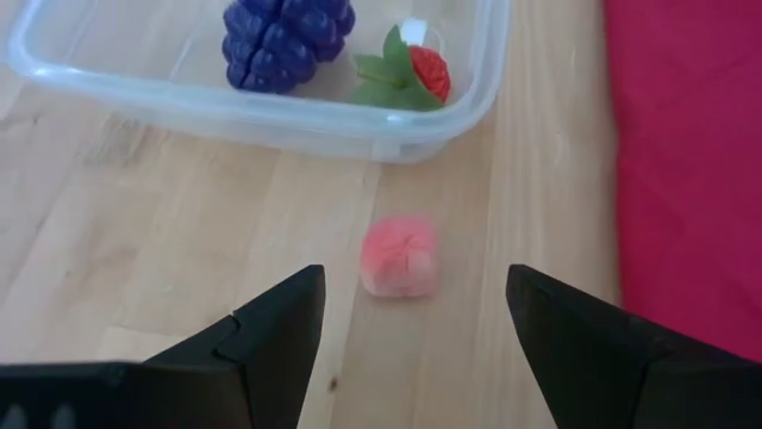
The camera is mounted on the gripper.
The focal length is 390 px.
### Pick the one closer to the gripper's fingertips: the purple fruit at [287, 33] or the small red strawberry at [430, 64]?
small red strawberry

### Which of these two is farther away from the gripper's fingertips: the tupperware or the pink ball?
tupperware

